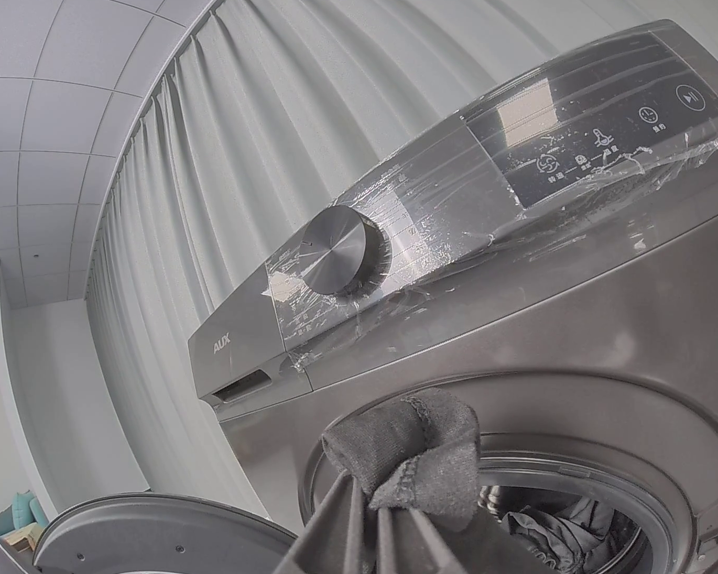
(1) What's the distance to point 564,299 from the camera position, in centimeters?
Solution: roughly 12.3 centimeters
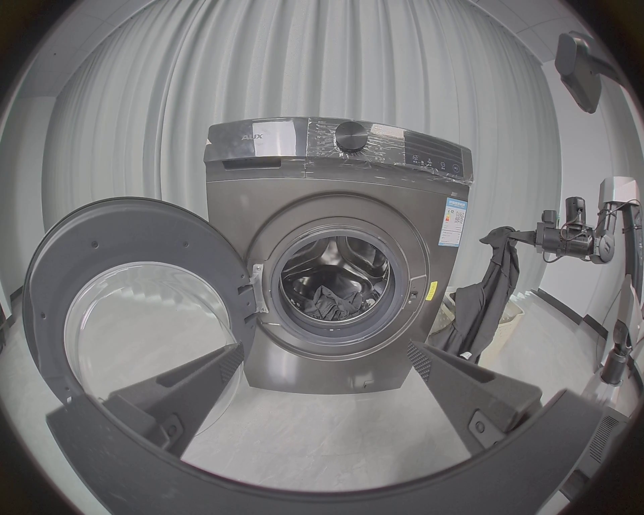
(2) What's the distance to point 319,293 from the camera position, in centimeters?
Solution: roughly 61.8 centimeters
